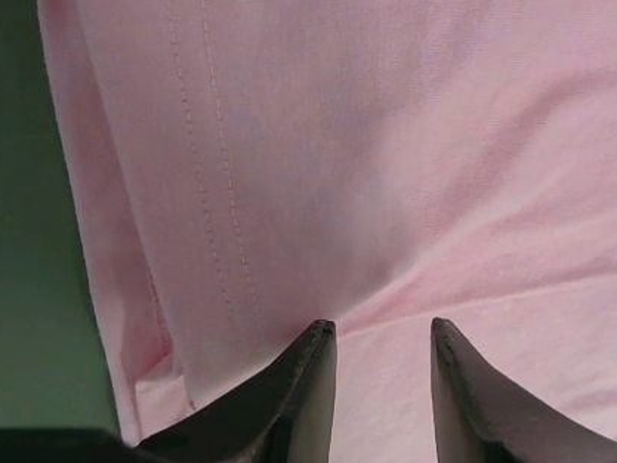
Along the camera's viewing axis, pixel <422, 12> is 5.3 in out.
In the real scene, pixel <614, 139> and pixel <71, 203> are separated by 6.0 in, point to point.
Relative to the camera, pixel <71, 203> sits at a depth of 5.6 in.
The distance from pixel <235, 382> to pixel <307, 126> is 2.8 in.
In camera coordinates, pixel <307, 126> has a depth of 5.4 in.
Looking through the camera, pixel <614, 139> is about 6.6 in away.
The distance from the camera to pixel <551, 114> is 6.2 in.
Pixel <235, 382> appears at a camera distance of 6.2 in.
